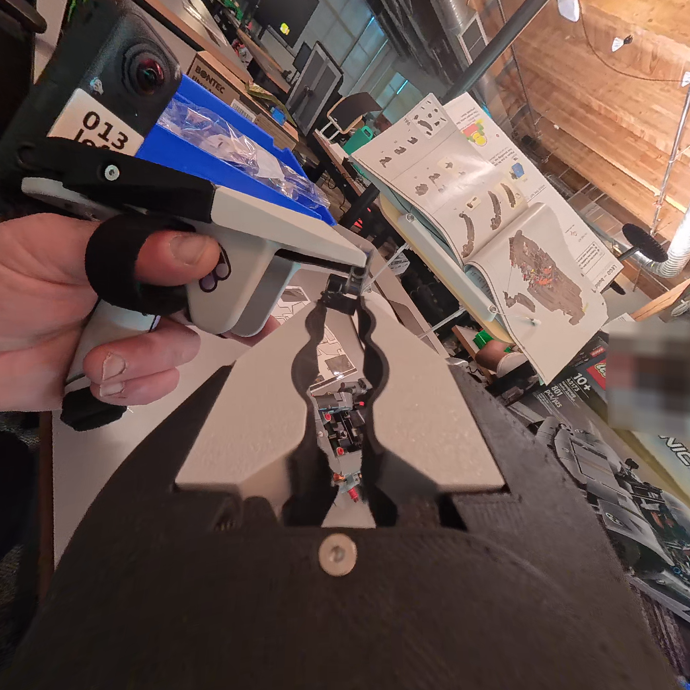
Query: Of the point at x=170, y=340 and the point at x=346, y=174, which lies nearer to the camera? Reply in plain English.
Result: The nearer to the camera, of the point at x=170, y=340 and the point at x=346, y=174, is the point at x=170, y=340.
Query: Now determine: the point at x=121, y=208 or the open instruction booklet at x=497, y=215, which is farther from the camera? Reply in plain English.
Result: Of the point at x=121, y=208 and the open instruction booklet at x=497, y=215, the one with the larger depth is the open instruction booklet at x=497, y=215.
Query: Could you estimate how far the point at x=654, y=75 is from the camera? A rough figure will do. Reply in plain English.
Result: The depth of the point at x=654, y=75 is 3419 mm.
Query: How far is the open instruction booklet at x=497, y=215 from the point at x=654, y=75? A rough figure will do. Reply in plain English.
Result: The distance separating the open instruction booklet at x=497, y=215 and the point at x=654, y=75 is roughly 5076 mm.
